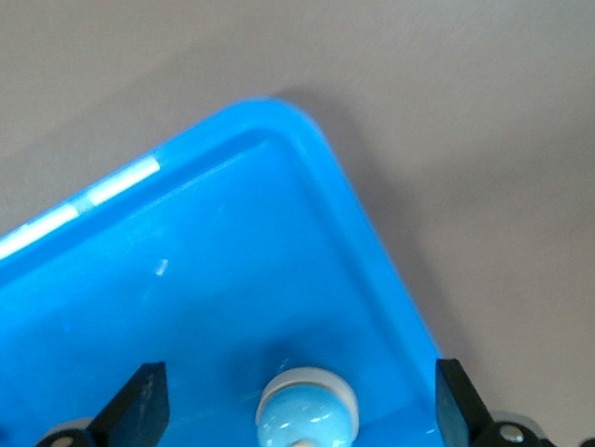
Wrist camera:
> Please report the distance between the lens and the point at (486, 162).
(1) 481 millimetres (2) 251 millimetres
(2) 251 millimetres
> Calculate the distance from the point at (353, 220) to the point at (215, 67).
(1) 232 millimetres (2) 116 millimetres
(2) 116 millimetres
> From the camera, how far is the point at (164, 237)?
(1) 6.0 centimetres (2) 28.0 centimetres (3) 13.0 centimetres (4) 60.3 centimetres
(2) 28.0 centimetres
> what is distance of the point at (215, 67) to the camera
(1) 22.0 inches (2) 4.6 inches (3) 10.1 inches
(3) 10.1 inches
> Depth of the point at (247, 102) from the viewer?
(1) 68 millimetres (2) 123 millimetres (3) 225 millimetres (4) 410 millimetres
(3) 225 millimetres
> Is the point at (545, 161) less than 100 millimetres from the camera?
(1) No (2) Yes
(1) No
